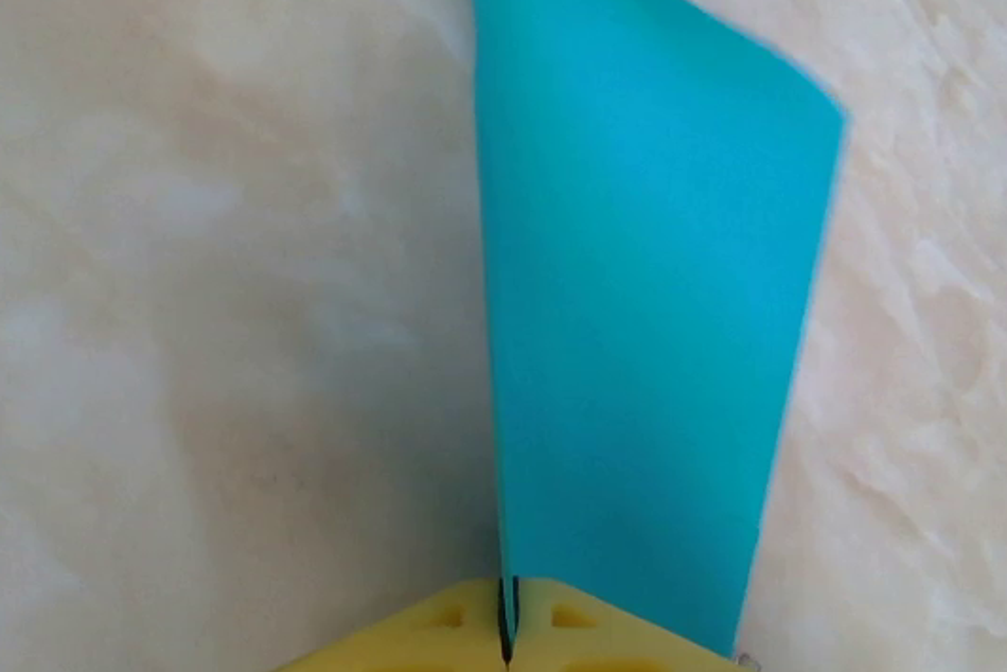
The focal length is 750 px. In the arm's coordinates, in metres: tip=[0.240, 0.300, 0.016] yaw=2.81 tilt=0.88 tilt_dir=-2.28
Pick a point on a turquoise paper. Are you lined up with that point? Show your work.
Turquoise paper: pixel (659, 156)
Where the gripper would land if it went straight down: (481, 619)
Error right in the image ≈ 0.035 m
Error up in the image ≈ 0.081 m
Image right, in the arm's axes = (cos(yaw), sin(yaw)) = (cos(2.81), sin(2.81)) = (-0.946, 0.326)
Image up, in the arm's axes = (-sin(yaw), cos(yaw)) = (-0.326, -0.946)
Move = error right × image right + error up × image up = 0.035 × (-0.946, 0.326) + 0.081 × (-0.326, -0.946) = (-0.060, -0.065) m
Target = tip + move = (0.240, 0.300) + (-0.060, -0.065) = (0.180, 0.235) m
Length of the move = √((-0.060)² + (-0.065)²) = 0.088 m
Lined up (within 0.02 m)? 0.088 ≥ 0.02, so no
